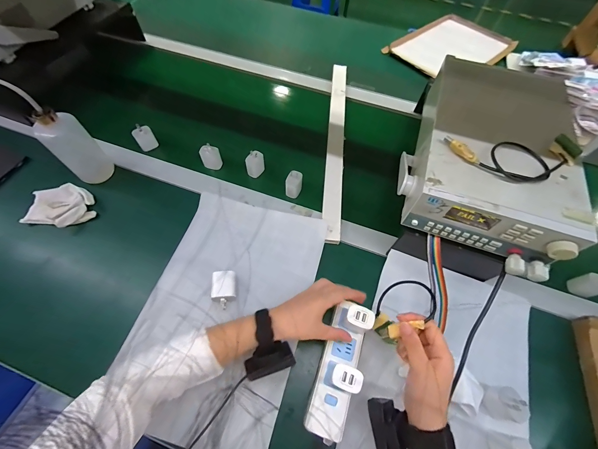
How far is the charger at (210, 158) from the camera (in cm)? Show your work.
Edges: (206, 143), (216, 170)
Actual size ≈ 6.8 cm
Apparent size = √((216 − 206)² + (170 − 143)²) = 29 px
Focal length ≈ 270 px
Distance from the camera = focal length × actual size / apparent size = 270 × 6.8 / 29 = 63.3 cm
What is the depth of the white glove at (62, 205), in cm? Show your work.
Edges: (19, 220), (95, 203)
Actual size ≈ 16.0 cm
Apparent size = √((95 − 19)² + (220 − 203)²) = 78 px
Distance from the camera = focal length × actual size / apparent size = 270 × 16.0 / 78 = 55.4 cm
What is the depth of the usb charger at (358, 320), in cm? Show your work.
Edges: (347, 312), (373, 324)
Actual size ≈ 4.6 cm
Apparent size = √((373 − 347)² + (324 − 312)²) = 29 px
Distance from the camera = focal length × actual size / apparent size = 270 × 4.6 / 29 = 42.8 cm
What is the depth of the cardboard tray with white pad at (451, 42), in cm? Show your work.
Edges: (382, 52), (517, 42)
Actual size ≈ 46.7 cm
Apparent size = √((517 − 382)² + (52 − 42)²) = 135 px
Distance from the camera = focal length × actual size / apparent size = 270 × 46.7 / 135 = 93.4 cm
